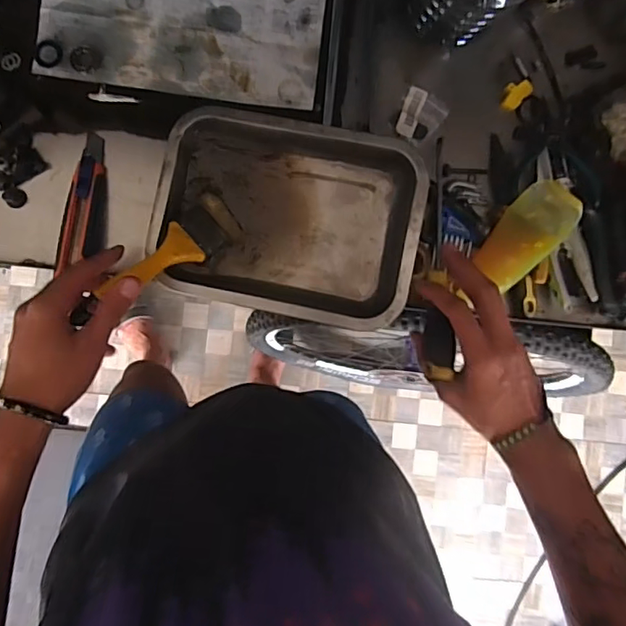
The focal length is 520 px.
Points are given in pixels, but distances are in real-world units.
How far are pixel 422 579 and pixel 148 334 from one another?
114.9 centimetres

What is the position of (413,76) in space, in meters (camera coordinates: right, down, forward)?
(0.113, -0.269, 0.566)

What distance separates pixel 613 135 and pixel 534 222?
0.144m

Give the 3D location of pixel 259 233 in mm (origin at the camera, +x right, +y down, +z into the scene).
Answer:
(-57, -86, 539)

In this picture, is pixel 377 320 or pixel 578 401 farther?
pixel 578 401

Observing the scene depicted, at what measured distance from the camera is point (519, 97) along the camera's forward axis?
0.558 meters

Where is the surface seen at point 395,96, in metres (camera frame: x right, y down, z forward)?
(0.092, -0.245, 0.565)

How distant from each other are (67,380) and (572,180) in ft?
1.798

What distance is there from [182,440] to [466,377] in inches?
10.19

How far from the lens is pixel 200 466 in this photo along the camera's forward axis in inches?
17.27

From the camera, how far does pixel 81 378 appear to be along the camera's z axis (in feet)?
1.376

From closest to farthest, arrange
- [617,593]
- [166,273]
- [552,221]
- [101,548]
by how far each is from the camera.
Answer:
[101,548] < [617,593] < [166,273] < [552,221]

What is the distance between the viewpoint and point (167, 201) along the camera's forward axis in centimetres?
50.0

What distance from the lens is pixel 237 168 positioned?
52.9 centimetres

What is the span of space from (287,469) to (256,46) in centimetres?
42.0

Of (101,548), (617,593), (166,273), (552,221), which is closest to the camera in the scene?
(101,548)

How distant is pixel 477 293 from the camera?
0.478 metres

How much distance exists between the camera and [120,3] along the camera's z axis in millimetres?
496

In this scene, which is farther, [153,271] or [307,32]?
[307,32]

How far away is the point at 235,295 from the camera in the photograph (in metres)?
0.523

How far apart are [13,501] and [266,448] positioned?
0.197 m

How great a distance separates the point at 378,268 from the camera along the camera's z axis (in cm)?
54.0

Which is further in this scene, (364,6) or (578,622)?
(364,6)
